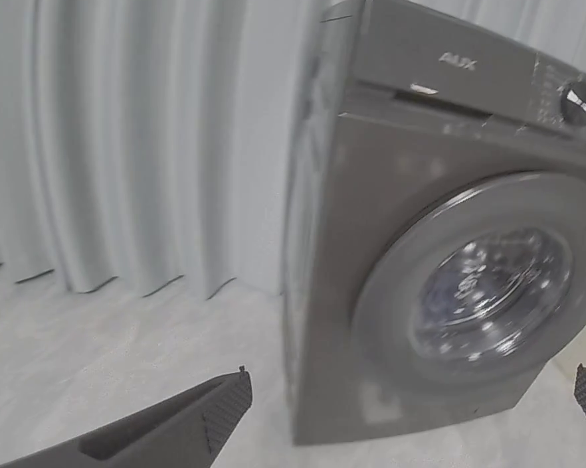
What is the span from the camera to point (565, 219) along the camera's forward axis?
1.311ft

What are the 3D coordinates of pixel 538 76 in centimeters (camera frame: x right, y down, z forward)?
(27.2, -18.3, 30.0)

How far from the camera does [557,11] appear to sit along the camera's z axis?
26.57 inches

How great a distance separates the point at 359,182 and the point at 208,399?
1.031 ft

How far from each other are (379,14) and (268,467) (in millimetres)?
819

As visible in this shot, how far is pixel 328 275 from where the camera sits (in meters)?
0.443

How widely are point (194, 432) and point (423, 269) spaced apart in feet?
1.284

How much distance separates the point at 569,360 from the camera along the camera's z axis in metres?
0.837

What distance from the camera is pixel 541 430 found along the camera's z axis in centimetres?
70.2

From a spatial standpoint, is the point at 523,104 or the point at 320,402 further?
the point at 320,402

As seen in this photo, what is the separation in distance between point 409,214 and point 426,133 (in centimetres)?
10.4

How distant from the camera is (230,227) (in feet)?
3.403

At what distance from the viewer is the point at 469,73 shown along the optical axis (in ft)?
0.979

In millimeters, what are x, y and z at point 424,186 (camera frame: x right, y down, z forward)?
(151, -55, 377)

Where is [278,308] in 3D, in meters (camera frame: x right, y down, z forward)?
(-0.049, 0.231, 1.100)

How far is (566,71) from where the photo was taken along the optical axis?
0.297 metres

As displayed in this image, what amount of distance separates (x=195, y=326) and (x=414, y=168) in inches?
32.97

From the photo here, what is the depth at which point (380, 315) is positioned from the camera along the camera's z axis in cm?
45.2

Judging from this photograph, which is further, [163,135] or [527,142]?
[163,135]

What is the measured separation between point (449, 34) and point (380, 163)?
0.156m

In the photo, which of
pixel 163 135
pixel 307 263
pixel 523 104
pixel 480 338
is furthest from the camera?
pixel 163 135

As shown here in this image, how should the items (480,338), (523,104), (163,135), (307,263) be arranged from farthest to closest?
(163,135)
(480,338)
(307,263)
(523,104)

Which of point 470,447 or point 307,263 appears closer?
point 307,263
